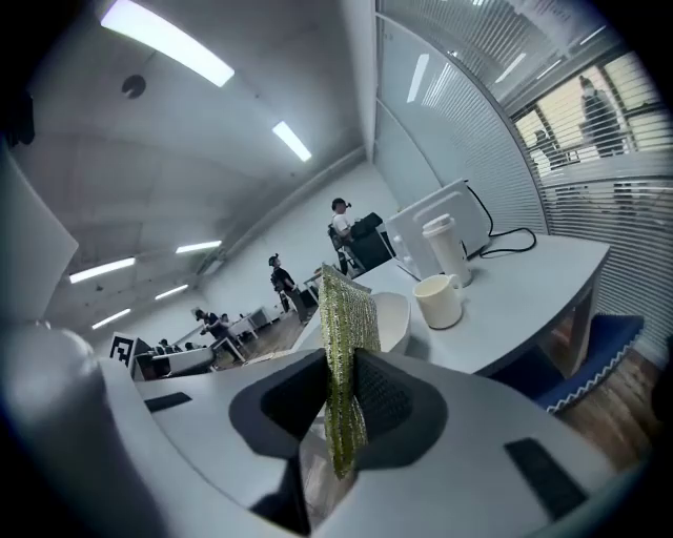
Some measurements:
Can you measure point (x=244, y=265) to point (x=398, y=160) (m)? -> Roughly 5.12 m in a straight line.
How much is the distance from point (x=256, y=139) to point (x=340, y=184) (m)? -> roughly 2.19 m
I need to know which is nearer the camera, point (x=256, y=139) or point (x=375, y=163). -> It looks like point (x=256, y=139) is nearer.
Judging by depth only, is point (x=380, y=204) nearer to the viewer than point (x=244, y=265)? -> Yep.
Estimate the distance between the camera and point (x=448, y=241). I need it in m. -> 0.35 m or so.
Is the camera more than 3.8 m away from point (x=398, y=160)? -> Nope.
